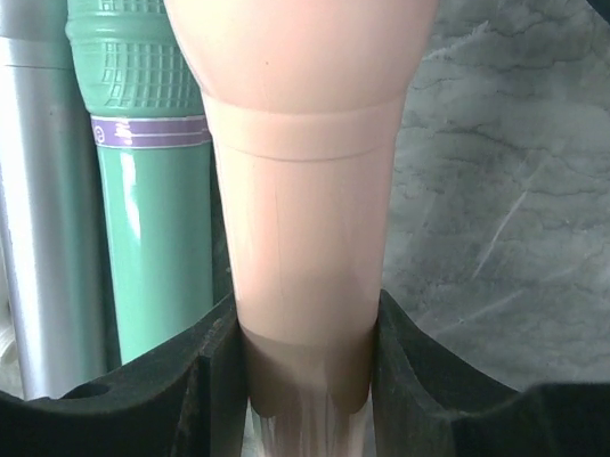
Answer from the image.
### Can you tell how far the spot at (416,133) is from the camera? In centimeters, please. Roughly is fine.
15 centimeters

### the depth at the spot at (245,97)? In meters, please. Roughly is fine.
0.08 meters

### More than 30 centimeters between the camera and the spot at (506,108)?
no

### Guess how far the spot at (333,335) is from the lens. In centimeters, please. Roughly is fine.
10 centimeters

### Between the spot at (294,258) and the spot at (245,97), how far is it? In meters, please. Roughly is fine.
0.03 meters

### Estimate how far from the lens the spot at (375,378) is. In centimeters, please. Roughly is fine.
11 centimeters

